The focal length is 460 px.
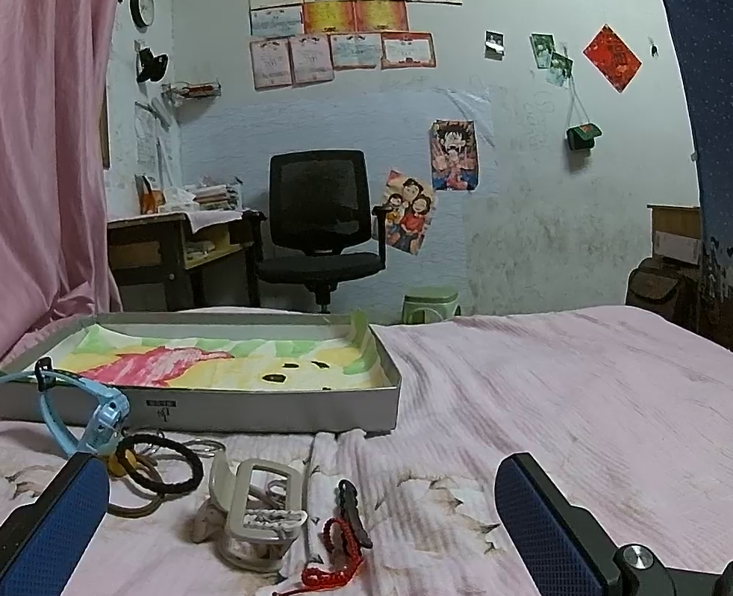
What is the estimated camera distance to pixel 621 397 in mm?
373

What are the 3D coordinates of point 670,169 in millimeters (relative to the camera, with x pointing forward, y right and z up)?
(2289, 1895, 802)

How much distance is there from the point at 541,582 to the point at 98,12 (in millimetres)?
1629

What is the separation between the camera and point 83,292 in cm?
98.7

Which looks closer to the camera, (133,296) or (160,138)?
(133,296)

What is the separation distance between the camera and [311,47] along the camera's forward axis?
2125mm

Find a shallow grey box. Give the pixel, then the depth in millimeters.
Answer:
(263, 411), 320 millimeters

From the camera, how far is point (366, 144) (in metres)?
2.228

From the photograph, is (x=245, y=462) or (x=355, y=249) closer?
(x=245, y=462)

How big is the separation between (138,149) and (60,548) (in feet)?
6.364

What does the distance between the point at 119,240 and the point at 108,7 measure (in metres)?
0.818

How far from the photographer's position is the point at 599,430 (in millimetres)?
316

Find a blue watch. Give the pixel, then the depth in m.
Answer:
[95,419], 0.244 m

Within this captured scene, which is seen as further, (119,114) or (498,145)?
(498,145)

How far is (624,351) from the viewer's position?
51.0cm

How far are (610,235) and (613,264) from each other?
165 mm

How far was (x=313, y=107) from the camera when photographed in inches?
85.90

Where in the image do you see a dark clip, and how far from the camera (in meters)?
(354, 511), 0.233 meters

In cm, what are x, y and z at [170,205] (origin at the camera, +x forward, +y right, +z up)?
(171.3, -78.1, 38.8)

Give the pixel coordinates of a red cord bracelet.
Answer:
(332, 568)

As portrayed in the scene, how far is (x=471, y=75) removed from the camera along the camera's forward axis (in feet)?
7.164
